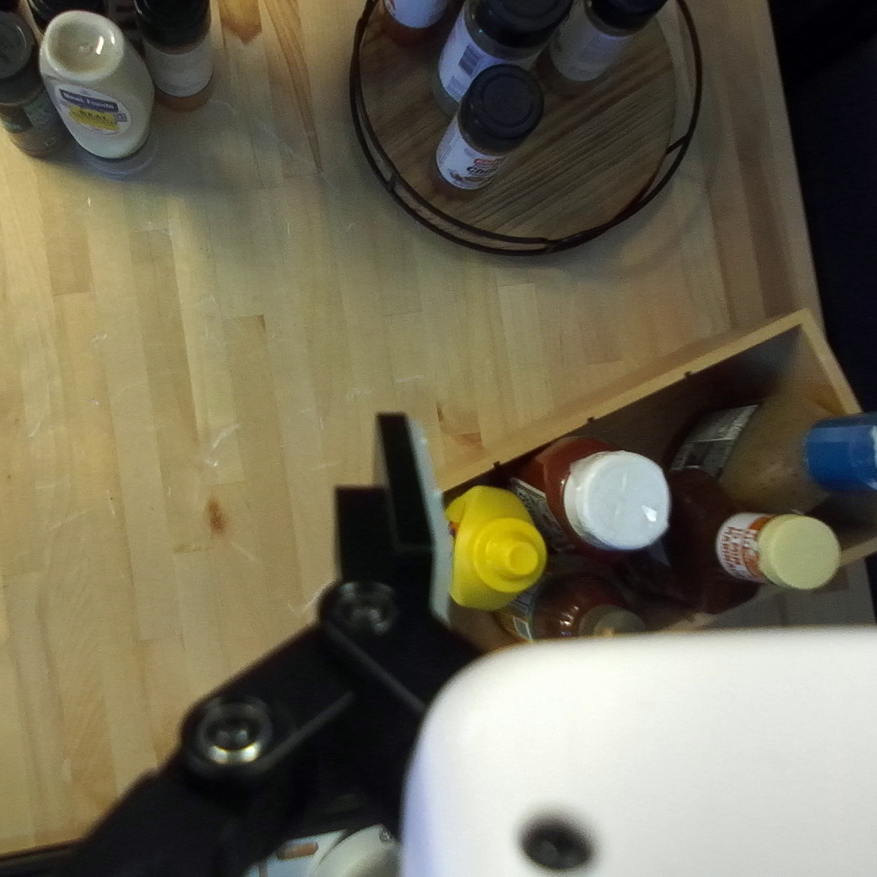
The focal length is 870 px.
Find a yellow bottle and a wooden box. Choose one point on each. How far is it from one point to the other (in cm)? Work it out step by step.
Yellow bottle: pixel (497, 551), depth ≈ 45.8 cm
Wooden box: pixel (735, 368), depth ≈ 55.9 cm
Offset in the image plane ≈ 20.3 cm
Depth offset = 55.9 − 45.8 = 10.1 cm
Distance = √(offset in the image plane² + depth offset²) = √(20.3² + 10.1²) = 22.7 cm
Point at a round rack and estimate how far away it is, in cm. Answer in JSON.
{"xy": [603, 153], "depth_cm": 60.7}
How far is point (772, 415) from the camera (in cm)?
50.3
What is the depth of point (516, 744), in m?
0.081
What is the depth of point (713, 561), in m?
0.483
